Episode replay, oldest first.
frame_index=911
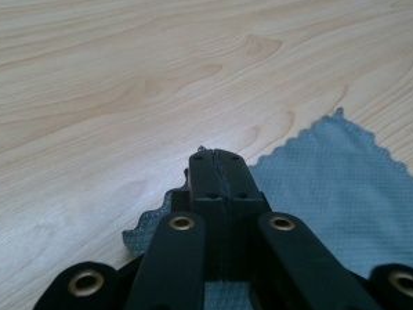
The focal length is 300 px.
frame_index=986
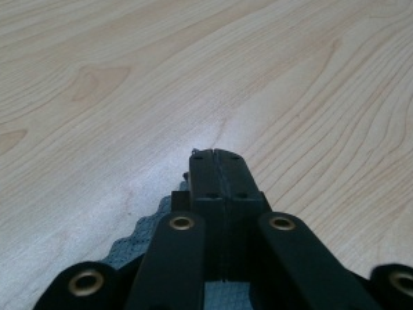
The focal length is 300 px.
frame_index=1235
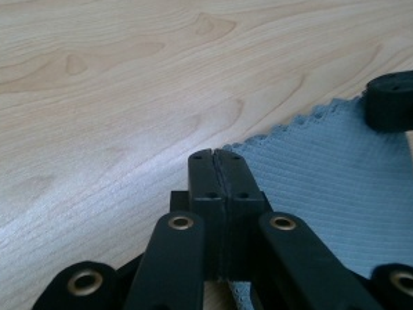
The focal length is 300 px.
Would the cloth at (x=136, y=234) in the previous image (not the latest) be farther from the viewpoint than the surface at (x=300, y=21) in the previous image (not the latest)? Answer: No
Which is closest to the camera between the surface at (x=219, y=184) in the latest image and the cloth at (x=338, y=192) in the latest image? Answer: The surface at (x=219, y=184) in the latest image is nearer the lens.
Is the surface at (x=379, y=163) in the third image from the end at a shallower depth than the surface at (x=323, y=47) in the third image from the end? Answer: Yes
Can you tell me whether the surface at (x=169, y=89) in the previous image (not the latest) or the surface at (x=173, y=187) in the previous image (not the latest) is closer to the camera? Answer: Looks like the surface at (x=173, y=187) in the previous image (not the latest).
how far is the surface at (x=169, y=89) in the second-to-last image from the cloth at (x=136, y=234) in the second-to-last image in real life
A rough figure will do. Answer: ~0.09 m
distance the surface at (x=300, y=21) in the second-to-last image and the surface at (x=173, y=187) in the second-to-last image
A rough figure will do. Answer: Around 0.16 m.
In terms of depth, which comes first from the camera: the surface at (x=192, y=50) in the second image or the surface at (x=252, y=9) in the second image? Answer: The nearer one is the surface at (x=192, y=50) in the second image.
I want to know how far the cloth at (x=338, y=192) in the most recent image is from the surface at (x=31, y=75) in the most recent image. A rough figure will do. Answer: Estimated: 0.17 m.
